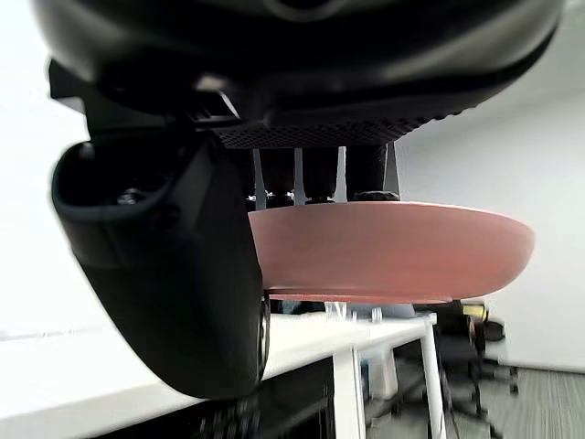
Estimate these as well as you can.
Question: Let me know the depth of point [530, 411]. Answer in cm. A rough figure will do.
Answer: About 161cm.

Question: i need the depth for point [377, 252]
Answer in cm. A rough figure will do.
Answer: About 9cm.

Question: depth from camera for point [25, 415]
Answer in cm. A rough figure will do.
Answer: About 25cm.

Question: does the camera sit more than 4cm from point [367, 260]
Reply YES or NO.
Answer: YES.

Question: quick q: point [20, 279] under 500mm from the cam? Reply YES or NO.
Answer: NO.

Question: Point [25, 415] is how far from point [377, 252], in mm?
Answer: About 367mm.

